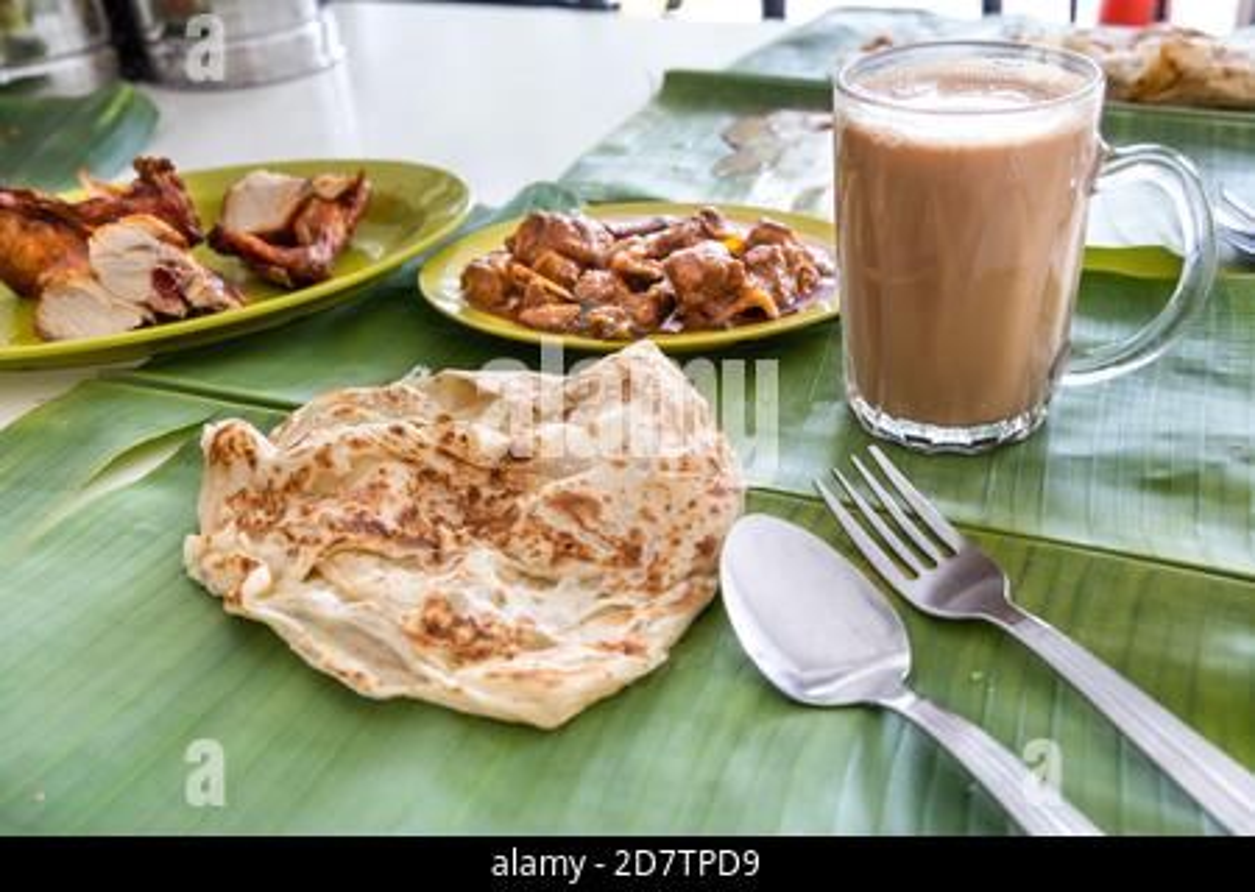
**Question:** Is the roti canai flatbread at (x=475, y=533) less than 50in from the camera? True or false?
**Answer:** True.

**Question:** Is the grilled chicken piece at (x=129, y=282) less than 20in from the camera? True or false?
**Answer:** False.

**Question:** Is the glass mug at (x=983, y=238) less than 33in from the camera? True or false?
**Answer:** True.

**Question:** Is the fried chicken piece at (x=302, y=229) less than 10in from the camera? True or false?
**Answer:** False.

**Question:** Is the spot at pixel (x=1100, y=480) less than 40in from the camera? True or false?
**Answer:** True.

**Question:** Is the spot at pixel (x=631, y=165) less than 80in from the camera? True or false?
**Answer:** True.

